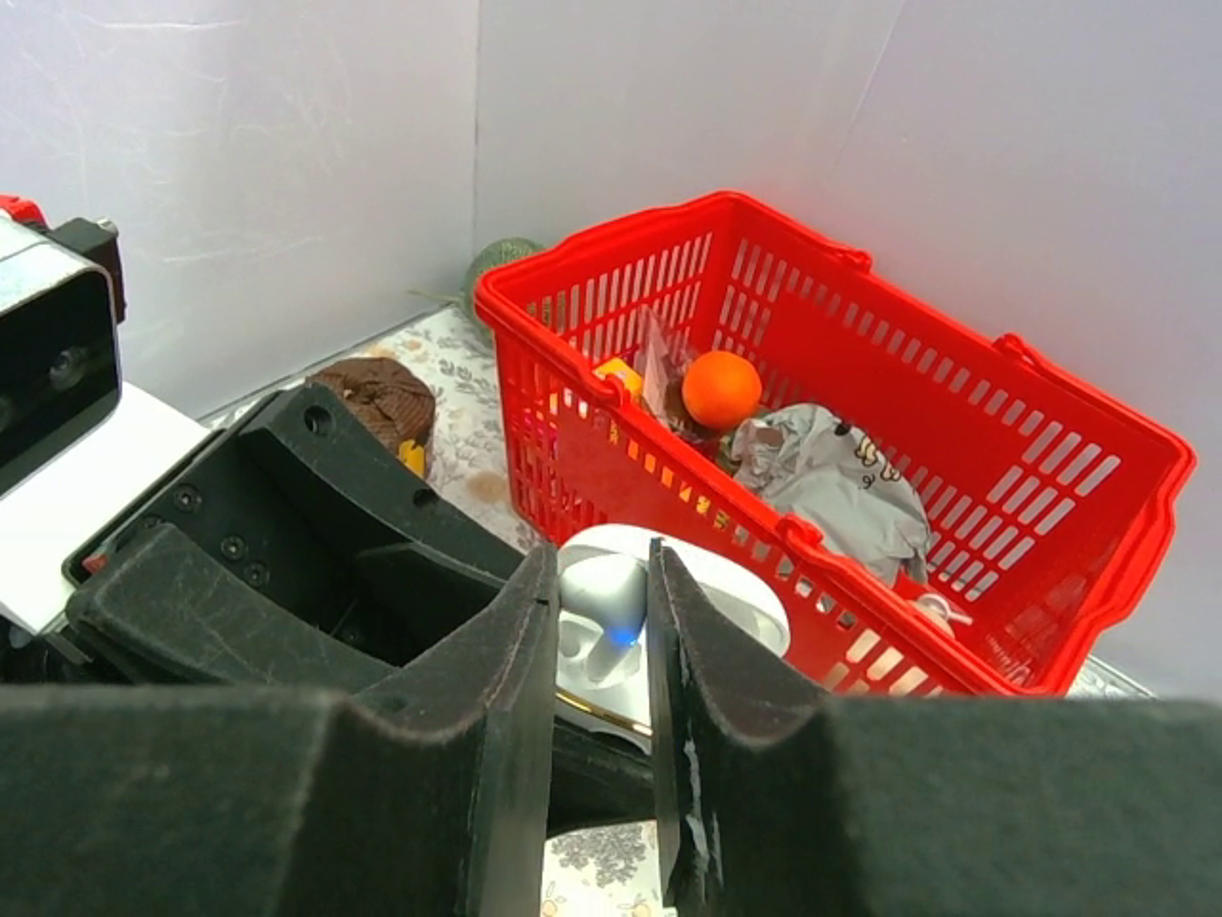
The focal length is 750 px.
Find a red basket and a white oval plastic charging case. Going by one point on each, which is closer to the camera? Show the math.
Red basket: at (1045, 482), depth ≈ 60.4 cm
White oval plastic charging case: at (613, 705), depth ≈ 15.3 cm
Depths: 15.3 < 60.4
Closer to the camera: white oval plastic charging case
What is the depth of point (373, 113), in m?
0.745
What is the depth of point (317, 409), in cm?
18.0
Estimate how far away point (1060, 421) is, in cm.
57.8
